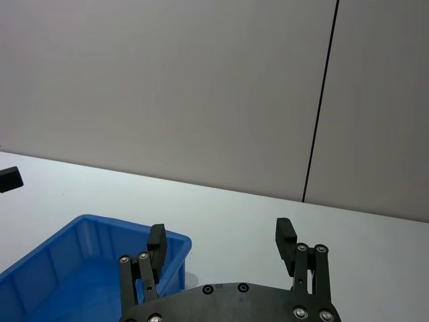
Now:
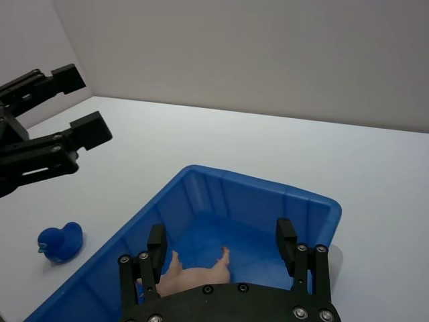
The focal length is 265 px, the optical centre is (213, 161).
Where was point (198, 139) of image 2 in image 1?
[95, 196]
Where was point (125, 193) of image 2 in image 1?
[11, 245]
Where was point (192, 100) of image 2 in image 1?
[92, 161]
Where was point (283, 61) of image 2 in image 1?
[170, 138]
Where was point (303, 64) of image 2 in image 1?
[185, 142]
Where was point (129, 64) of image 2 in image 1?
[31, 122]
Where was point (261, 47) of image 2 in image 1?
[154, 126]
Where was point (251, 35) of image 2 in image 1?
[147, 116]
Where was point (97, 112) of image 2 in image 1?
[15, 167]
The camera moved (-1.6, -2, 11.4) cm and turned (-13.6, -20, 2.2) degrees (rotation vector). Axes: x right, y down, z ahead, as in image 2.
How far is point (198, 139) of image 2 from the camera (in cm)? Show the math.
In image 1: (95, 196)
Lens distortion: small
With the camera's turn undone = (95, 196) rotated by (13.6, 20, -2.2) degrees = (195, 134)
Disparity in y = 134 - 139 = -5 px, too small to triangulate
Estimated depth: about 50.4 cm
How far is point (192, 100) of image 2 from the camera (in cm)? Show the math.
In image 1: (92, 161)
Lens distortion: small
With the camera's turn undone = (92, 161) rotated by (13.6, 20, -2.2) degrees = (190, 102)
Disparity in x = 190 - 192 = -2 px, too small to triangulate
Estimated depth: about 62.4 cm
